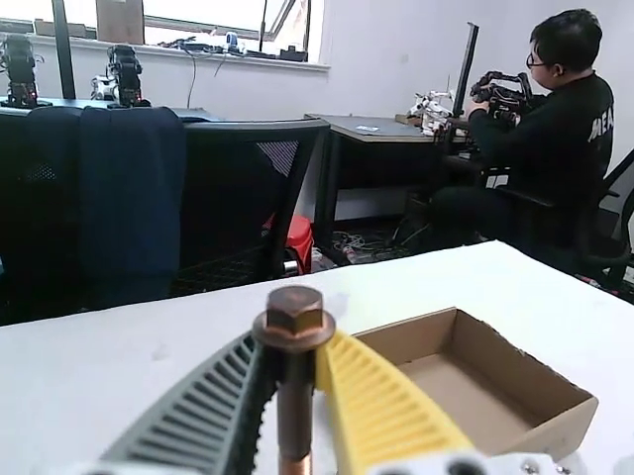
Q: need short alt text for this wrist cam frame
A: Gripper holding a bolt over a white table in a lab
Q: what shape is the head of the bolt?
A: It's hexagonal, with a round flange below it.
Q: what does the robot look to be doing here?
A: Gripping a bolt near an open box
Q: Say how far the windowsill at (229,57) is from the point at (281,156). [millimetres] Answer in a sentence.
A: The Euclidean distance from the windowsill at (229,57) to the point at (281,156) measures 1729 millimeters.
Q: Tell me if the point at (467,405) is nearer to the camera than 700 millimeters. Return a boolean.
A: true
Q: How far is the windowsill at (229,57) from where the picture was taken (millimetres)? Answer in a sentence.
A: The estimated depth of the windowsill at (229,57) from the camera is 2341 millimeters.
